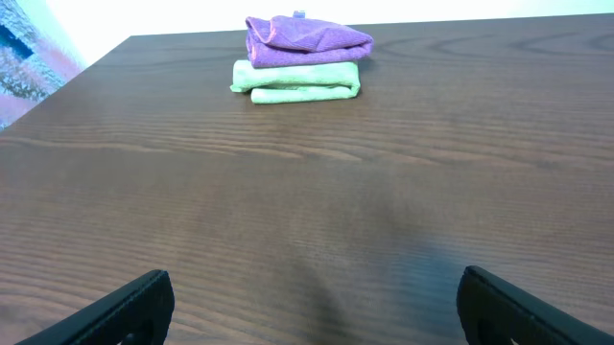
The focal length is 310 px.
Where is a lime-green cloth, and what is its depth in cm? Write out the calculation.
Pixel: (324, 81)
Edge pixels: (233, 81), (359, 82)
Size in pixels = sqrt((359 - 233)^2 + (82 - 81)^2) = 126 px
True size ≈ 16.1 cm
Depth = focal length * true size / size in pixels = 310 * 16.1 / 126 = 39.6 cm
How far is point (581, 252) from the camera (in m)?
0.223
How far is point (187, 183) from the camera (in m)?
0.321
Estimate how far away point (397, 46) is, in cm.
47.7
